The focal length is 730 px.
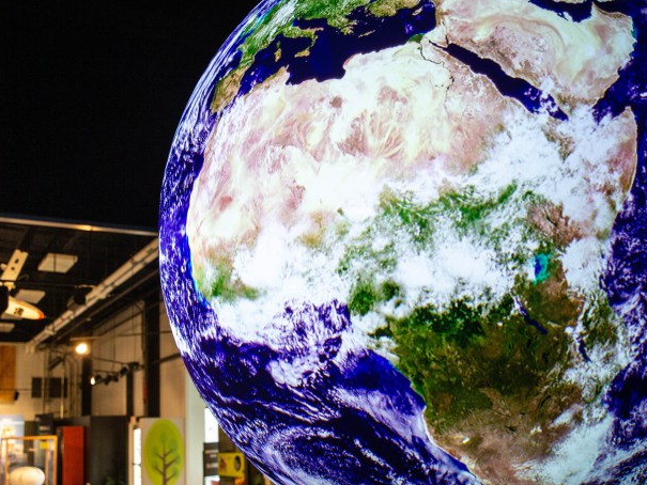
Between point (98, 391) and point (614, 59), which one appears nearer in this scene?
point (614, 59)

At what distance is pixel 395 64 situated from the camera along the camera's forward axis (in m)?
1.15

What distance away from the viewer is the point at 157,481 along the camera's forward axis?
571 inches

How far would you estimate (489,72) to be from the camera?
3.68 feet

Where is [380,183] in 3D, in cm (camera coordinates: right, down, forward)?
(8, -9, 109)

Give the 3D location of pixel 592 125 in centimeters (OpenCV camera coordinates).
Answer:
(39, -17, 109)

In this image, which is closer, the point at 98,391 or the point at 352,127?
the point at 352,127

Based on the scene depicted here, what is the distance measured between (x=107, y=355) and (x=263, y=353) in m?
23.4

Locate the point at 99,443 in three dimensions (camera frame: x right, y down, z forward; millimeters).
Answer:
(-6391, 5757, 20456)

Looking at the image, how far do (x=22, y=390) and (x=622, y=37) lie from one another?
84.8ft

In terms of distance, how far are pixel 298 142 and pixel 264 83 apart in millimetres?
162

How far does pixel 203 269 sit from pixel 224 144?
220 millimetres

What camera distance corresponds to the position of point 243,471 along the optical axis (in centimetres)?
1231

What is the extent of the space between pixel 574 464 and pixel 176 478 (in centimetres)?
1463

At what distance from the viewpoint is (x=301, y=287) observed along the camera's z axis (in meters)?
1.11

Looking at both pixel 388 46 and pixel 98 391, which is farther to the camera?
pixel 98 391

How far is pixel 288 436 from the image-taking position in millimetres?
1211

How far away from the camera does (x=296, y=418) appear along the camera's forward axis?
3.88 feet

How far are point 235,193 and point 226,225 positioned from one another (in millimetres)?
55

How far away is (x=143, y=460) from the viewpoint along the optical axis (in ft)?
47.9

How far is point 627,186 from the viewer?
3.53 ft
